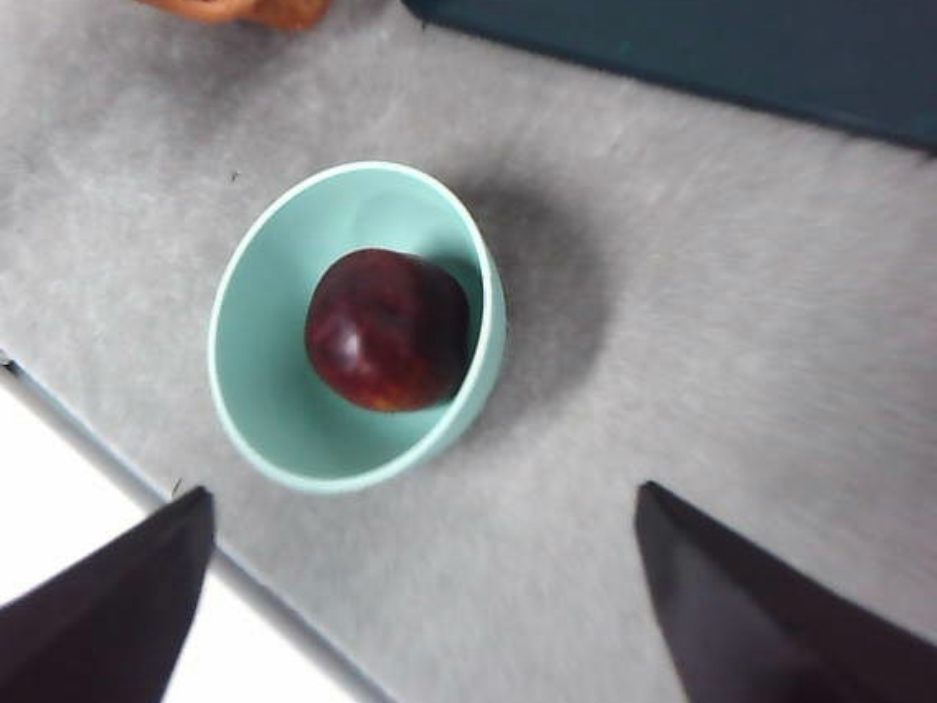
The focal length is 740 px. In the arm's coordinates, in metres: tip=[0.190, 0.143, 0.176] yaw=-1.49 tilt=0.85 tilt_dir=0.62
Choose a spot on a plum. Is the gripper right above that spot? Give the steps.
Plum: pixel (385, 329)
Where the gripper would land: (653, 549)
Gap right in the picture ≈ -0.068 m
Gap up in the picture ≈ 0.070 m
Picture right, in the arm's axes = (cos(yaw), sin(yaw)) = (cos(-1.49), sin(-1.49)) = (0.081, -0.997)
Picture up, in the arm's axes = (-sin(yaw), cos(yaw)) = (0.997, 0.081)
Move = gap right × picture right + gap up × picture up = -0.068 × (0.081, -0.997) + 0.070 × (0.997, 0.081) = (0.064, 0.073) m
New position = tip + move = (0.190, 0.143) + (0.064, 0.073) = (0.254, 0.216) m
Length of the move = √(0.064² + 0.073²) = 0.097 m
Lined up (within 0.02 m)? 0.097 ≥ 0.02, so no
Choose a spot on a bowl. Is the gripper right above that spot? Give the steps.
Bowl: pixel (251, 391)
Where the gripper would land: (653, 549)
Gap right in the picture ≈ -0.135 m
Gap up in the picture ≈ 0.057 m
Picture right, in the arm's axes = (cos(yaw), sin(yaw)) = (cos(-1.49), sin(-1.49)) = (0.081, -0.997)
Picture up, in the arm's axes = (-sin(yaw), cos(yaw)) = (0.997, 0.081)
Move = gap right × picture right + gap up × picture up = -0.135 × (0.081, -0.997) + 0.057 × (0.997, 0.081) = (0.046, 0.139) m
New position = tip + move = (0.190, 0.143) + (0.046, 0.139) = (0.236, 0.282) m
Length of the move = √(0.046² + 0.139²) = 0.146 m
Lined up (within 0.02 m)? 0.146 ≥ 0.02, so no
